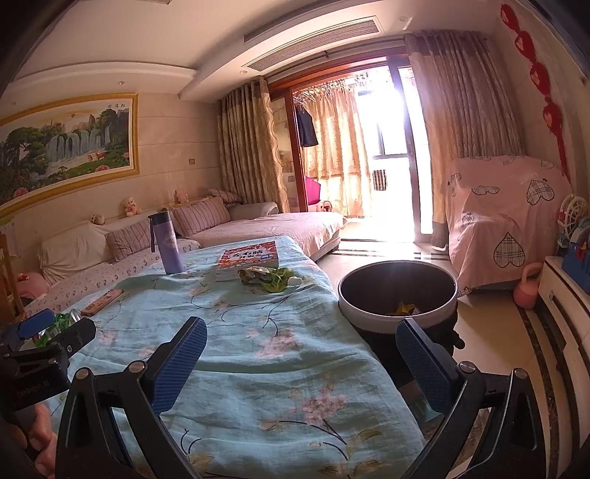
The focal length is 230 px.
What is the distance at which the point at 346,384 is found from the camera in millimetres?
196

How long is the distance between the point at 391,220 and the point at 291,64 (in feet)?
8.517

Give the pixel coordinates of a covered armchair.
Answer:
(505,217)

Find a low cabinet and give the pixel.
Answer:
(564, 306)

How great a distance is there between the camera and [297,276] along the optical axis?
48.1cm

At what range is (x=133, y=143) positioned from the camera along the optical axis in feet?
6.147

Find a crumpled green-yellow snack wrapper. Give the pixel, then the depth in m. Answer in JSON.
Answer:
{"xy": [266, 275], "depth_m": 0.472}

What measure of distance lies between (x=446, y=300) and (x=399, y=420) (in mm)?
254

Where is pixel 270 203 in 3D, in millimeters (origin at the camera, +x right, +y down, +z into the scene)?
(-341, -582, 2594)

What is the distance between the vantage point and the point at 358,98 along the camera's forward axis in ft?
9.858

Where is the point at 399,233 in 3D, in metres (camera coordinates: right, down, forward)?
(1.205, -0.240, 2.572)

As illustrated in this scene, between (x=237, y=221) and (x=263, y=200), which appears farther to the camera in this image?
(x=263, y=200)

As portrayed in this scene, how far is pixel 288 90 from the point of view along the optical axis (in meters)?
2.322

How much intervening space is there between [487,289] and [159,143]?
11.372 ft

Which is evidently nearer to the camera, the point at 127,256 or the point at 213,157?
the point at 127,256

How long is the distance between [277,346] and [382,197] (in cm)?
356.4

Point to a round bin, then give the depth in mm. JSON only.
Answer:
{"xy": [397, 297], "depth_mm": 429}

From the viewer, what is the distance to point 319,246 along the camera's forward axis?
184.3cm

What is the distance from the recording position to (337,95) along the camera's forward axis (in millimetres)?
2967

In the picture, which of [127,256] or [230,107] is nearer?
[127,256]

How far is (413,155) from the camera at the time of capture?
189.9 centimetres
